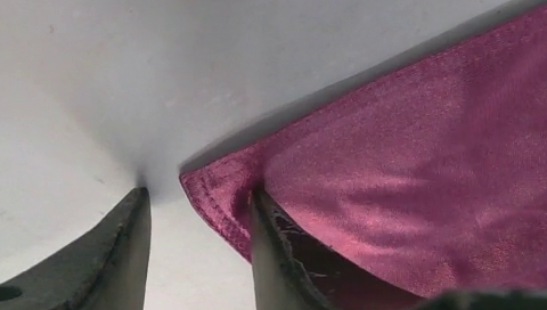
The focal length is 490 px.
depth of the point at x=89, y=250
9.2 cm, roughly.
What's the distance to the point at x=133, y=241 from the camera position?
11.0 cm.
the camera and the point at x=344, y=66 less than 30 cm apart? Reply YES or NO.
YES
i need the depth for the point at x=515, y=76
About 12.8 cm.
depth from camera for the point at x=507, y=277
I'd say 18.3 cm.
